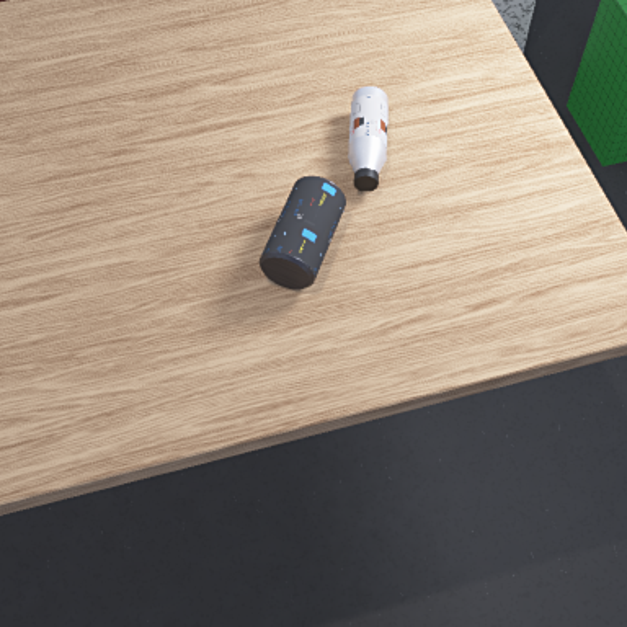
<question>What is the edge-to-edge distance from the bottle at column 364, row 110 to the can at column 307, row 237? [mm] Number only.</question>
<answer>33</answer>
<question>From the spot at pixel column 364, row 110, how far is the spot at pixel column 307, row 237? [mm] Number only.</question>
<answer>220</answer>
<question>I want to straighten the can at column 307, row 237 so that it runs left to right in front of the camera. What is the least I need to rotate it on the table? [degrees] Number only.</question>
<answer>71</answer>
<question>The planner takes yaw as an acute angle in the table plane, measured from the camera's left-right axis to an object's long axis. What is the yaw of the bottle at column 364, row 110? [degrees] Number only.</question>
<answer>86</answer>
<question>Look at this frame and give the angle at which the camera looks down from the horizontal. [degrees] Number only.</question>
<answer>59</answer>
